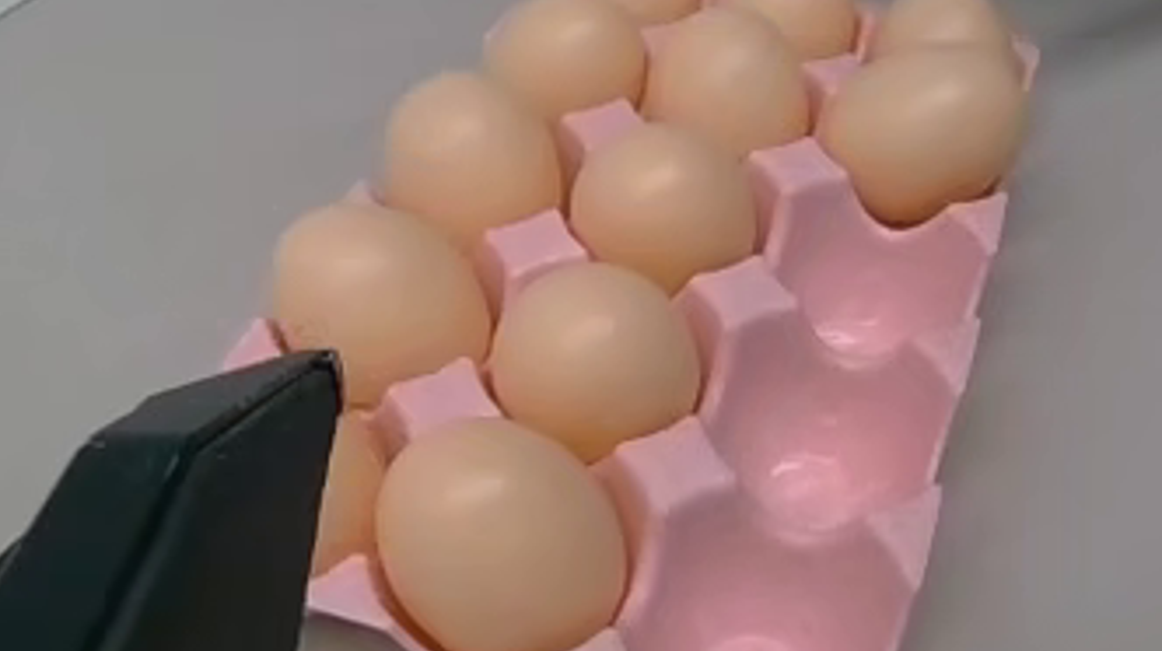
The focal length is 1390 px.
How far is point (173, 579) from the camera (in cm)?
7.1
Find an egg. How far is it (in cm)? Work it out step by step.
Position in the image: (498, 530)
Opposite edges: (385, 579), (611, 504)
Size in the image = sqrt((611 - 385)^2 + (579 - 504)^2) = 238 px
Real size: about 3.8 cm
Depth = focal length * real size / size in the image = 1390 * 3.8 / 238 = 22.2 cm
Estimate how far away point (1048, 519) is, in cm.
26.4
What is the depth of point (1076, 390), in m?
0.29
